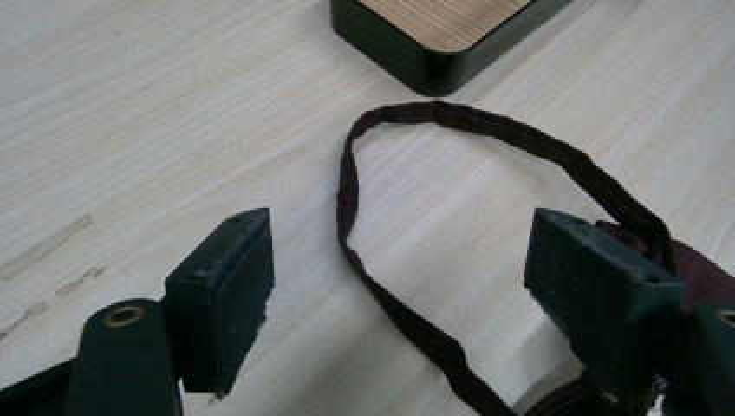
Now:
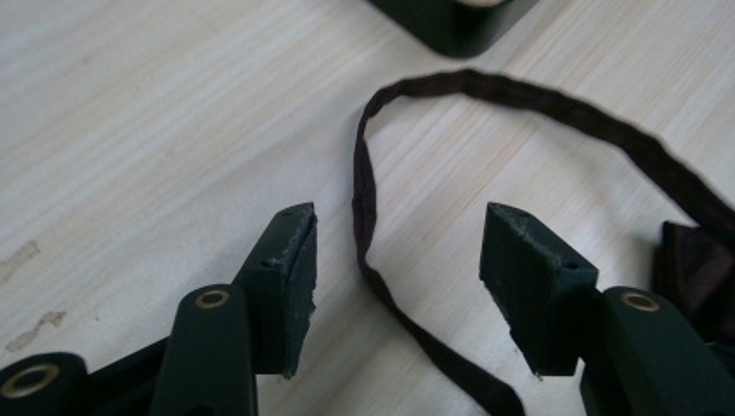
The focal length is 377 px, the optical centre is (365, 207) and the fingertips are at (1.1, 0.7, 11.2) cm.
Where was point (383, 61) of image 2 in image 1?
[373, 96]
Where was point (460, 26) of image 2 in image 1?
[432, 70]
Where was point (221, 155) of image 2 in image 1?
[239, 159]
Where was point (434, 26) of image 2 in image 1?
[412, 70]
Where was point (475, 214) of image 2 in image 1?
[438, 213]
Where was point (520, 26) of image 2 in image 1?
[486, 73]
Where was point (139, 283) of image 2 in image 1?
[164, 250]
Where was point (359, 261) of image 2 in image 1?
[341, 243]
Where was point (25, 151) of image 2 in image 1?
[91, 150]
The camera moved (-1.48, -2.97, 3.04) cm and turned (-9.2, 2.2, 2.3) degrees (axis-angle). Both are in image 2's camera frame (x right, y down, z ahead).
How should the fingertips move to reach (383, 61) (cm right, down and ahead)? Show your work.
Match in image 1: (373, 96)
Lens distortion: small
With the camera's turn undone = (373, 96) rotated by (9.2, -2.2, -2.3) degrees = (353, 26)
Parallax in y = 26 - 61 = -35 px
Pixels from centre = 26 - 207 = -181 px
Depth = (focal length * move down - pixels from centre * move ahead) / parallax = (377 * (-2.97) - (-181) * 3.04) / (-35) = (-1119.69 - (-550.24)) / (-35) = -569.45 / (-35) = 16.3 cm
Right of the camera = (x - centre x) * depth / focal length = (383 - 365) * 16.3 / 377 = 0.8 cm
Down from the camera = (y - centre y) * depth / focal length = (61 - 207) * 16.3 / 377 = -6.3 cm
From the fingertips = (right, down, depth) - fingertips = (0.8, -6.3, 16.3) - (1.1, 0.7, 11.2) = (-0.3, -7.0, 5.1) cm
Is that point where the fingertips would close? no
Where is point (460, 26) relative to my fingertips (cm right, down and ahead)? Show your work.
Match in image 1: (432, 70)
Lens distortion: small
With the camera's turn undone = (432, 70) rotated by (9.2, -2.2, -2.3) degrees = (414, -5)
Parallax in x = 414 - 460 = -46 px
Pixels from centre = 414 - 365 = 49 px
Depth = (focal length * move right - pixels from centre * move ahead) / parallax = (377 * (-1.48) - 49 * 3.04) / (-46) = (-557.96 - 148.96) / (-46) = -706.92 / (-46) = 15.4 cm
Right of the camera = (x - centre x) * depth / focal length = (460 - 365) * 15.4 / 377 = 3.9 cm
Down from the camera = (y - centre y) * depth / focal length = (26 - 207) * 15.4 / 377 = -7.4 cm
From the fingertips = (right, down, depth) - fingertips = (3.9, -7.4, 15.4) - (1.1, 0.7, 11.2) = (2.8, -8.1, 4.2) cm
Is that point where the fingertips would close? no
